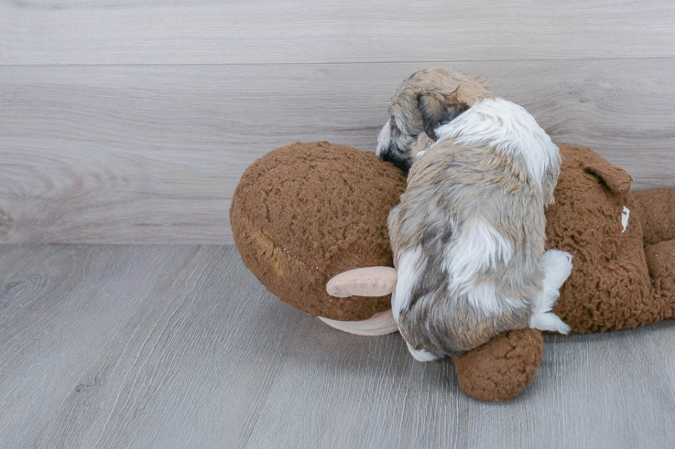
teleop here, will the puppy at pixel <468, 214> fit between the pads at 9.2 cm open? no
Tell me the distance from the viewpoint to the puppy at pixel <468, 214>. approximately 0.733 m
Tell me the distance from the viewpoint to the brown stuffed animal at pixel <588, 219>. approximately 0.815 m
